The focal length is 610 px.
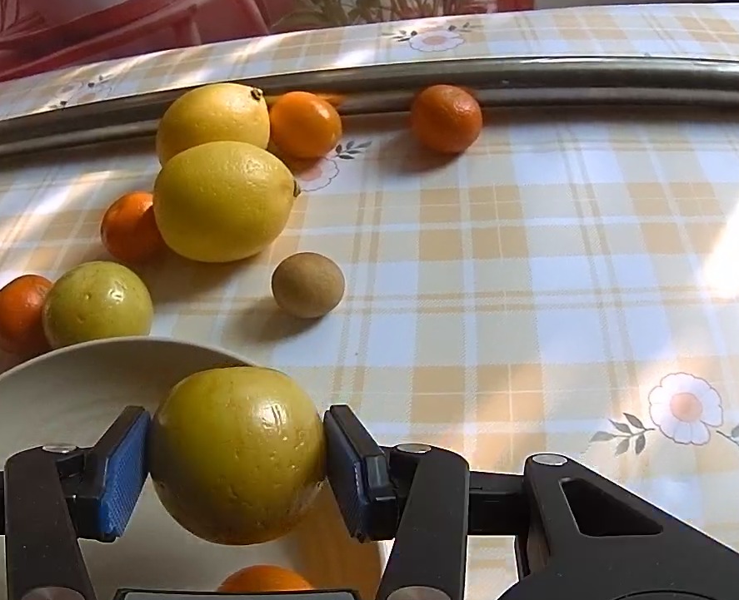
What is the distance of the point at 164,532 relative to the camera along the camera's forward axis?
0.640ft

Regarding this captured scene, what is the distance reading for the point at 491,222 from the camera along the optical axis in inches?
11.09

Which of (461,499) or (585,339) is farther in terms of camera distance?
(585,339)

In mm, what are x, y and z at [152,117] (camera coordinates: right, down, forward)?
(-130, -112, 352)

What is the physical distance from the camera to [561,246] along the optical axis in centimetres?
26.7

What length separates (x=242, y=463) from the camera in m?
0.113

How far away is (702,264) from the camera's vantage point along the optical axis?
0.250m

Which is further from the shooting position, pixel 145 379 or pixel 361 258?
pixel 361 258

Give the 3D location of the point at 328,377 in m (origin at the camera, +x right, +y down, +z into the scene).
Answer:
(-0.015, 0.030, 0.238)

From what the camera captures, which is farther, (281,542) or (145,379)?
(145,379)

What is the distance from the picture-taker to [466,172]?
30.7 centimetres

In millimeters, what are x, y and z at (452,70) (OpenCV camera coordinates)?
(49, -123, 323)

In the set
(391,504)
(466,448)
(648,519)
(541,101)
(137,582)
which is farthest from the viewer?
(541,101)

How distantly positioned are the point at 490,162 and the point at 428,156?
0.033 metres

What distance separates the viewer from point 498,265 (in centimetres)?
26.5

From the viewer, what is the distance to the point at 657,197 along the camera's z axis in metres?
0.280

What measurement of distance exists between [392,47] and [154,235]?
23.0 centimetres

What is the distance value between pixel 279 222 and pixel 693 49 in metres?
0.321

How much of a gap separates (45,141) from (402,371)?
291 millimetres

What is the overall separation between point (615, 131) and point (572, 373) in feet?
0.521

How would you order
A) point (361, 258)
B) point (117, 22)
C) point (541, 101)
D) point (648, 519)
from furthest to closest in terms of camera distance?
1. point (117, 22)
2. point (541, 101)
3. point (361, 258)
4. point (648, 519)

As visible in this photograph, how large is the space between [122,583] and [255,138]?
211mm

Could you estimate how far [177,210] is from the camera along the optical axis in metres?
0.254
